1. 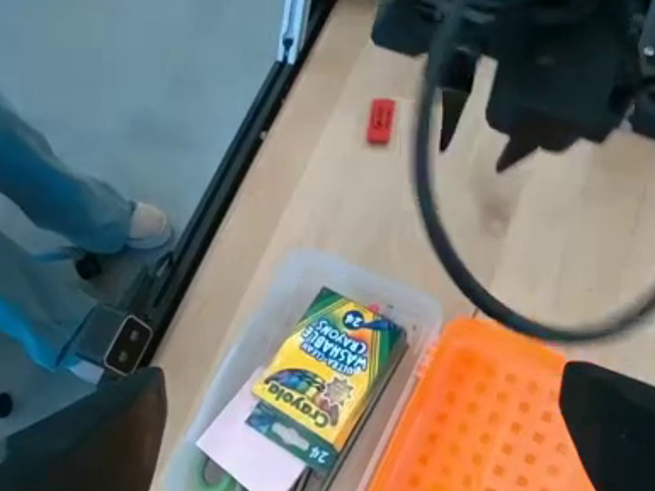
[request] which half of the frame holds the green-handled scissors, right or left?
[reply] left
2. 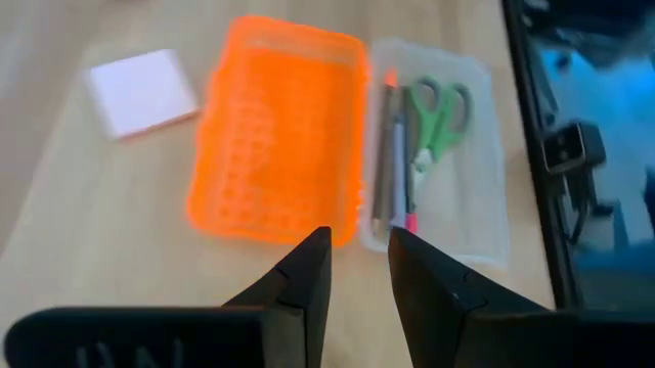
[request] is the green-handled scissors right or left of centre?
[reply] right
